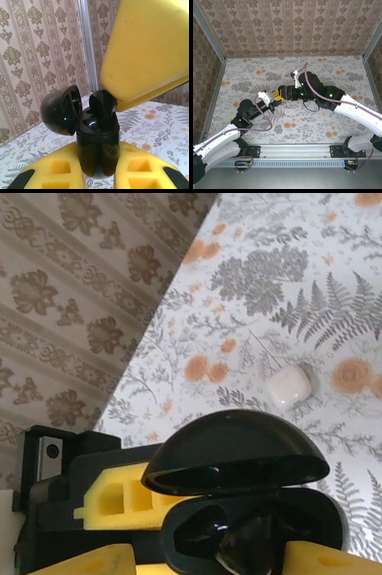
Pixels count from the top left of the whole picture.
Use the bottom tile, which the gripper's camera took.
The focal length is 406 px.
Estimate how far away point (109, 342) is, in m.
0.707
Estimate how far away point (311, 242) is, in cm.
51.5
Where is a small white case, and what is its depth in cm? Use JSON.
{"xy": [290, 384], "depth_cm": 43.9}
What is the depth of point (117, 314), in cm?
70.1
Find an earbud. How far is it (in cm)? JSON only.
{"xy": [245, 550], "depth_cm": 9.1}
